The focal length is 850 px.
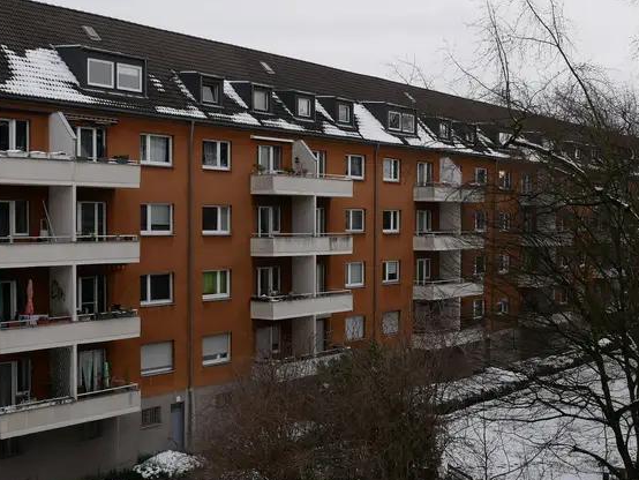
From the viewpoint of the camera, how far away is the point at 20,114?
69.3 ft

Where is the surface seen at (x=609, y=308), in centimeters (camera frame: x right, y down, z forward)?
(472, 111, 1354)

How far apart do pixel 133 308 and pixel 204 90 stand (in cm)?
737

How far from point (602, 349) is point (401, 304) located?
18567mm

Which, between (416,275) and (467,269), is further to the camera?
(416,275)

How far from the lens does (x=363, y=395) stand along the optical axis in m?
14.6

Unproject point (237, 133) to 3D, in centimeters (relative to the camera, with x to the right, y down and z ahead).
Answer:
(-246, -322, 2610)

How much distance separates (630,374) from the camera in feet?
44.9

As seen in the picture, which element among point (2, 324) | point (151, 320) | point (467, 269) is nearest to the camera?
point (467, 269)

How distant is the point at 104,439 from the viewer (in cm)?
2270

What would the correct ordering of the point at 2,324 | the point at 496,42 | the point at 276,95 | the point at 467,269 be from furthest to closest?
the point at 276,95, the point at 2,324, the point at 467,269, the point at 496,42

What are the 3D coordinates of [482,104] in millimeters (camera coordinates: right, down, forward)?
(2561, -2120, 13234)

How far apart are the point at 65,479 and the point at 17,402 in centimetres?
246

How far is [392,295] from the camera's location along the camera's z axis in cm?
3176

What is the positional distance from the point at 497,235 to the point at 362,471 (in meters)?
4.55

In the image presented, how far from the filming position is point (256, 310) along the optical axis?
26.2 metres

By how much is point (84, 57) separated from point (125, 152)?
2.71 m

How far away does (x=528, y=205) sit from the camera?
1399cm

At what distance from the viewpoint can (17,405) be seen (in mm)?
20252

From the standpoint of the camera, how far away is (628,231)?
12.9m

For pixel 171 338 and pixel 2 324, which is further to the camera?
pixel 171 338

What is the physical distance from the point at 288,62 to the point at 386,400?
788 inches

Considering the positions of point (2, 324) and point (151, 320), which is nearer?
point (2, 324)
